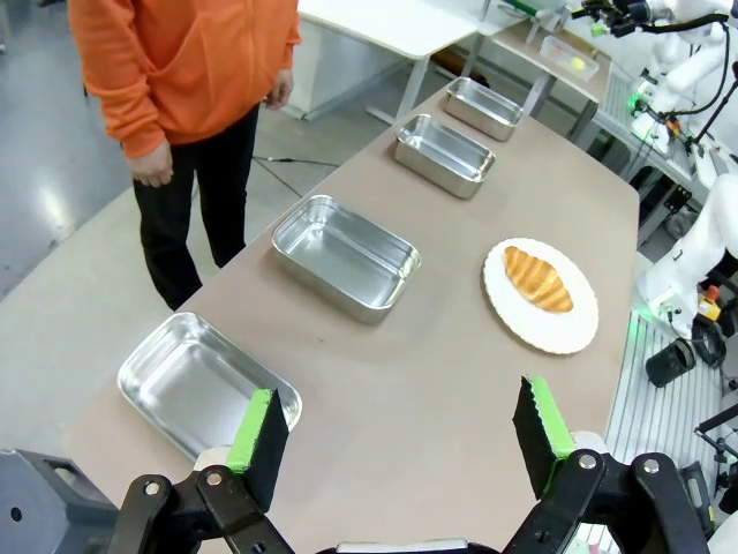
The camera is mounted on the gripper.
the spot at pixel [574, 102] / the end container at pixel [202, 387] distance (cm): 354.4
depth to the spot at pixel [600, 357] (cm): 61.7
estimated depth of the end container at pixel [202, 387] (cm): 43.8
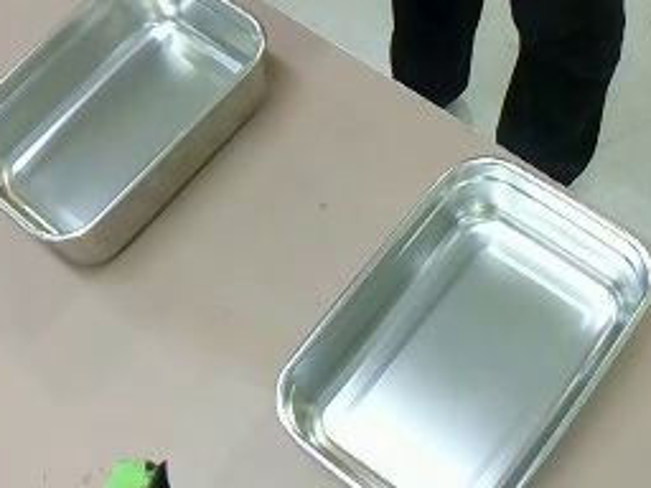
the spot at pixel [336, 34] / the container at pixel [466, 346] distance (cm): 130.4
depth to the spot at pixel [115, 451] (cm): 49.7
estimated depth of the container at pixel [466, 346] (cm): 50.0
